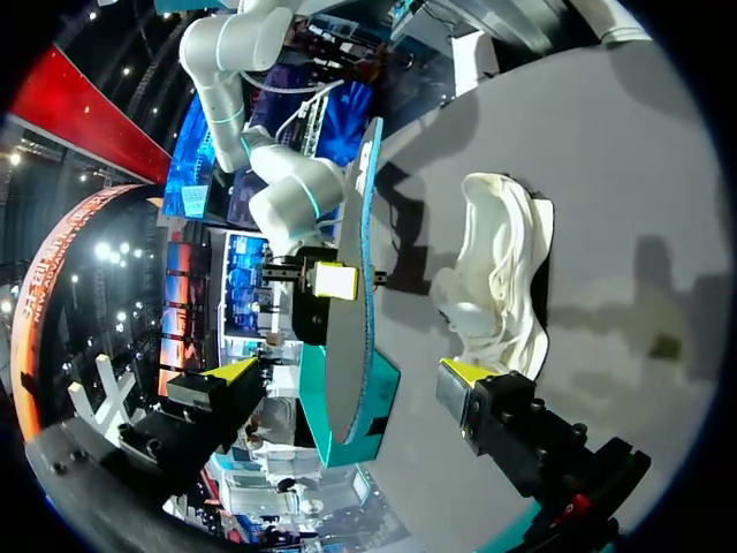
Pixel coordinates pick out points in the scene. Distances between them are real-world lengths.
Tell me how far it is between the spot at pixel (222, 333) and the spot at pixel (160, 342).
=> about 191.0 centimeters
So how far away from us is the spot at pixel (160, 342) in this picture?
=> about 448.3 centimeters
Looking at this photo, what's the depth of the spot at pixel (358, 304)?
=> about 15.9 centimeters
